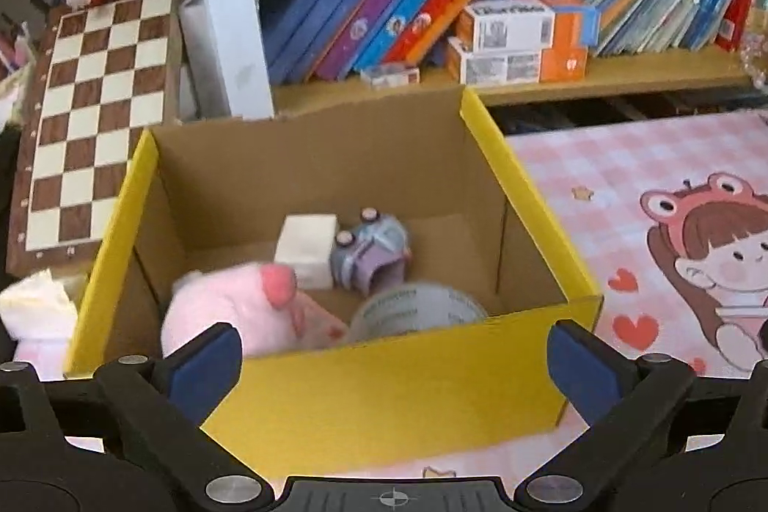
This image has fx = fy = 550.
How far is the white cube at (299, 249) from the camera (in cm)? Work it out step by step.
Real size ≈ 4.1 cm
Edges: (276, 247), (331, 252)
Size in the image = √((331 − 276)² + (252 − 247)²) = 55 px
Depth = focal length × real size ÷ size in the image = 550 × 4.1 ÷ 55 = 41.0 cm
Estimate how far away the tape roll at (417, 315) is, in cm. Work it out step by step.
Real size ≈ 7.2 cm
Edges: (352, 318), (472, 297)
Size in the image = √((472 − 352)² + (318 − 297)²) = 122 px
Depth = focal length × real size ÷ size in the image = 550 × 7.2 ÷ 122 = 32.5 cm
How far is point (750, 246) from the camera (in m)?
0.41
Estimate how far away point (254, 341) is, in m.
0.24
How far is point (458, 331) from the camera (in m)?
0.21
